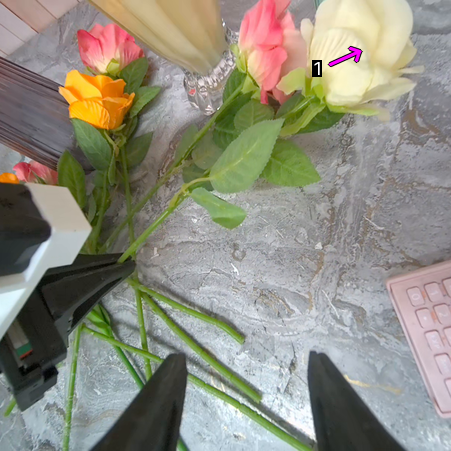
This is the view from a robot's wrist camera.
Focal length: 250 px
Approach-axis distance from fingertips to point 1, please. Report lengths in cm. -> roughly 11.3 centimetres
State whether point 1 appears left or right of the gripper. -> right
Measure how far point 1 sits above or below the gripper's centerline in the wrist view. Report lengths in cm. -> up: 10.6 centimetres
